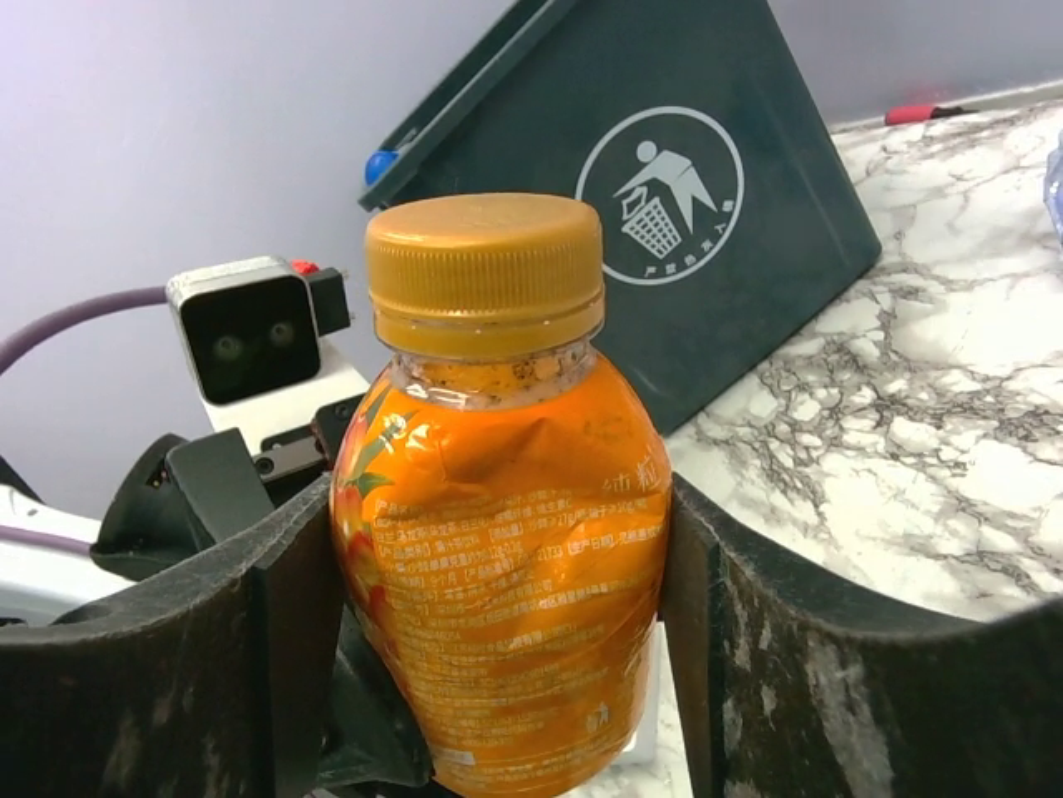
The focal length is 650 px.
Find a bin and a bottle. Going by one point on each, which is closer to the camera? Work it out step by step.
Bin: pixel (666, 112), depth ≈ 45.0 cm
Bottle: pixel (504, 474), depth ≈ 10.5 cm
Compare the depths: 10.5 < 45.0
Closer: bottle
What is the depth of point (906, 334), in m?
0.50
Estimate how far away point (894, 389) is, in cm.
47.3
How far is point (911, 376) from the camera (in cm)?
47.0
